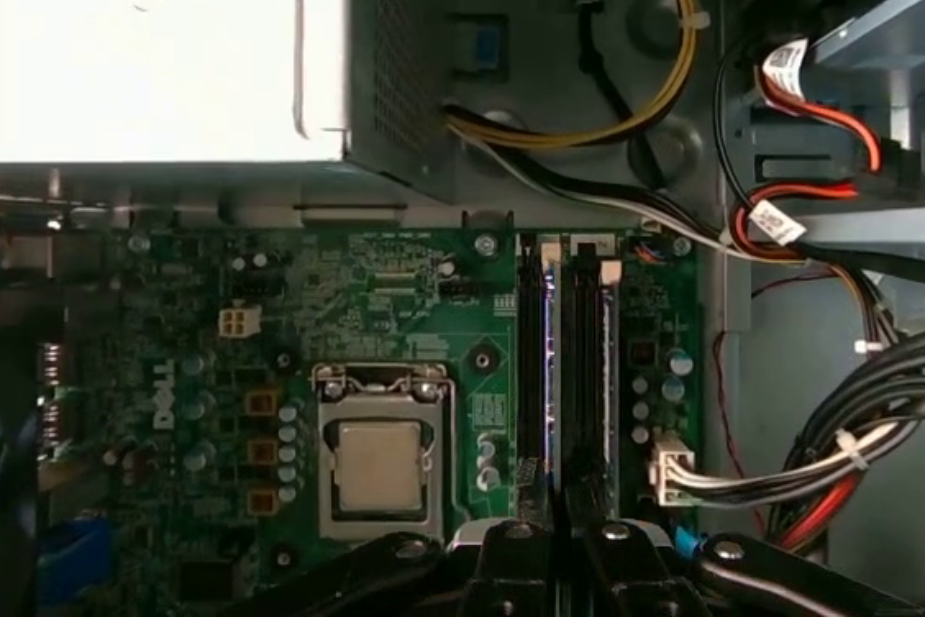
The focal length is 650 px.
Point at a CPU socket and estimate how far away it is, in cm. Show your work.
Pixel: (382, 412)
Edge pixels: (320, 453), (453, 450)
Apparent size = √((453 - 320)² + (453 - 450)²) = 133 px
True size ≈ 4.9 cm
Depth = focal length × true size / apparent size = 650 × 4.9 / 133 = 23.9 cm
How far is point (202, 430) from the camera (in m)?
0.244
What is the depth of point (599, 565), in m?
0.095
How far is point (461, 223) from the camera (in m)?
0.251
